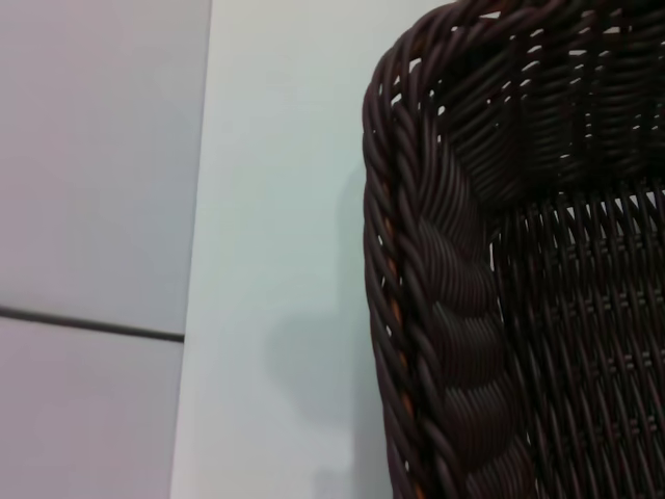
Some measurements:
Q: what depth is the spot at [285, 131] at
Tell me briefly.
A: The spot at [285, 131] has a depth from the camera of 13.7 inches.
Q: what depth is the spot at [324, 29] at
Tell me briefly.
A: The spot at [324, 29] has a depth from the camera of 14.0 inches.
Q: what depth is the spot at [257, 345] at
Tell me briefly.
A: The spot at [257, 345] has a depth from the camera of 13.1 inches.
